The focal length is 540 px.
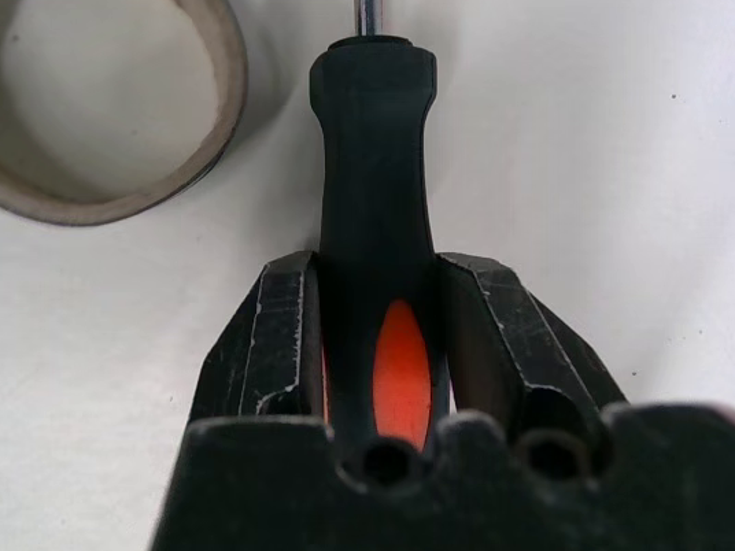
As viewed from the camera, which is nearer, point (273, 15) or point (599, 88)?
point (273, 15)

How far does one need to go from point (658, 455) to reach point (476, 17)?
91 millimetres

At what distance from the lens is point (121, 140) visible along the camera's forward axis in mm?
94

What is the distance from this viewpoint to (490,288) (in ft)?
0.278

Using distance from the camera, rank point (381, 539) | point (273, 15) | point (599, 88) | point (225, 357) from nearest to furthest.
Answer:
point (381, 539) → point (225, 357) → point (273, 15) → point (599, 88)

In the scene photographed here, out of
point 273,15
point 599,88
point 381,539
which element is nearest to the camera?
point 381,539

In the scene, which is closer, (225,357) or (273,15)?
(225,357)

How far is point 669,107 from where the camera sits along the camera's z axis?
0.133 metres

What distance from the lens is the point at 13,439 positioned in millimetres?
98

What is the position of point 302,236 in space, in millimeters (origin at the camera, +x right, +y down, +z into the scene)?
(-12, -8, 103)

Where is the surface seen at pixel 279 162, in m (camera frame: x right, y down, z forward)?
(-0.016, -0.021, 0.100)

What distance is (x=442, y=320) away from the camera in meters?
0.102

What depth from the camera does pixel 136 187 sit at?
95 mm

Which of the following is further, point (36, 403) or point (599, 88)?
point (599, 88)

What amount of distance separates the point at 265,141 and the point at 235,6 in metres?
0.025

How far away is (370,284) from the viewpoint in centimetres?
9.8

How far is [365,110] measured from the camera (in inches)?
3.89

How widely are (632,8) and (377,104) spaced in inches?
2.82

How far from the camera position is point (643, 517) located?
0.051 metres

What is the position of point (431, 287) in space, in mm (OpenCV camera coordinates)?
(12, 2, 102)

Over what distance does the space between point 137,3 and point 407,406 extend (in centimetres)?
8.6

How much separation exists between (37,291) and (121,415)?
2.8cm

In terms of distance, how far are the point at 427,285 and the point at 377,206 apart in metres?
0.017
